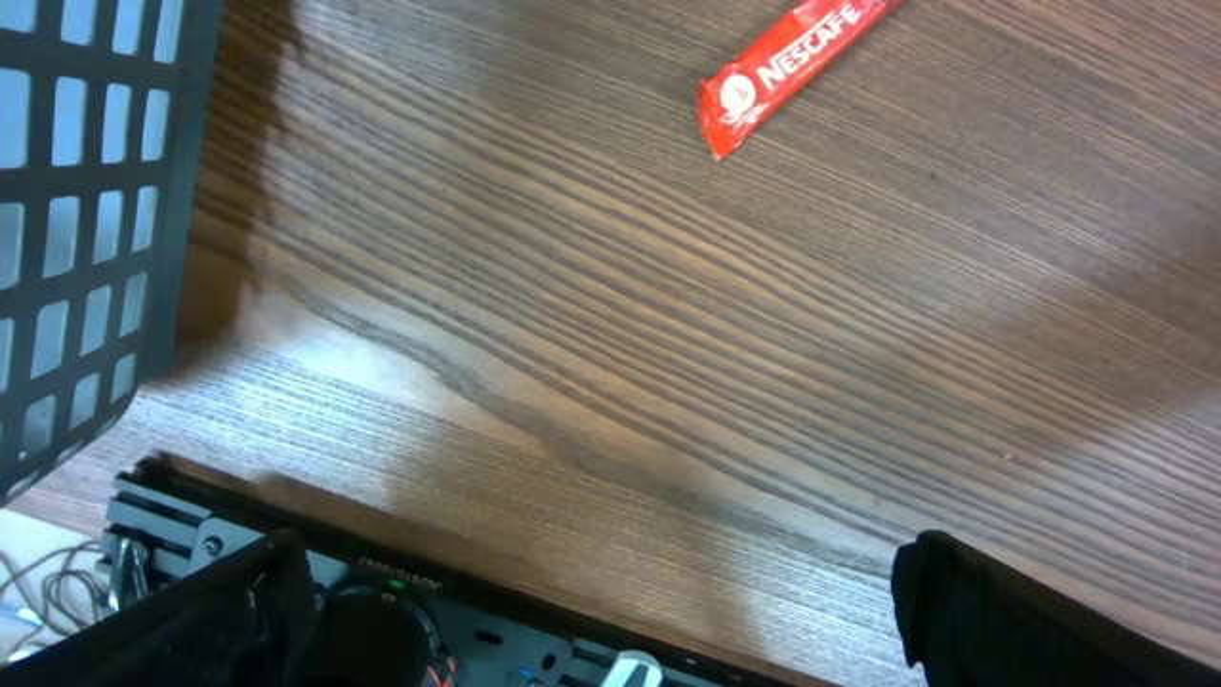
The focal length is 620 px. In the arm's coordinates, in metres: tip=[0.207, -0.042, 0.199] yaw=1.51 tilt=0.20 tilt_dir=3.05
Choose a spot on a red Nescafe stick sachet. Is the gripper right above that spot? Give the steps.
Red Nescafe stick sachet: pixel (804, 31)
Where the gripper would land: (608, 302)
Error right in the image ≈ 0.083 m
Error up in the image ≈ 0.120 m
Image right, in the arm's axes = (cos(yaw), sin(yaw)) = (cos(1.51), sin(1.51)) = (0.061, 0.998)
Image up, in the arm's axes = (-sin(yaw), cos(yaw)) = (-0.998, 0.061)
Move = error right * image right + error up * image up = 0.083 * (0.061, 0.998) + 0.120 * (-0.998, 0.061) = (-0.115, 0.090) m
New position = tip + move = (0.207, -0.042) + (-0.115, 0.090) = (0.092, 0.048) m
Distance to move = sqrt((-0.115)^2 + 0.090^2) = 0.146 m
Lined up (within 0.02 m)? 0.146 >= 0.02, so no
